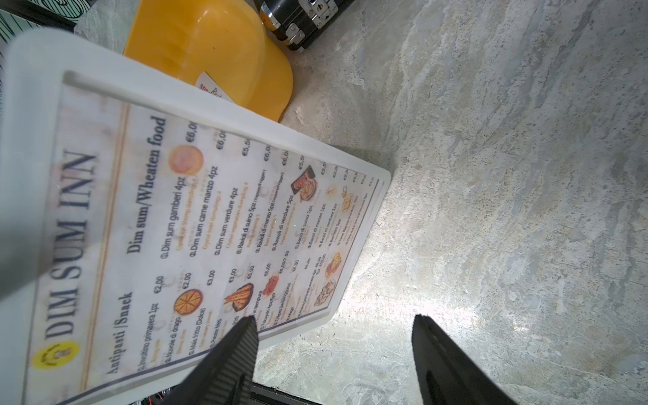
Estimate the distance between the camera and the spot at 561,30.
17.2 centimetres
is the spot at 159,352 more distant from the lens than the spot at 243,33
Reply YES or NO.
NO
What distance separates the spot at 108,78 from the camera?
7.7 centimetres
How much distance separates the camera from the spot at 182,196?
10.5 centimetres
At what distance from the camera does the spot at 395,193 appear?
22.6 centimetres
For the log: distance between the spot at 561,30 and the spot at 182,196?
28.0 centimetres
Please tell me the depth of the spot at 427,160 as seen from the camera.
21.3 centimetres
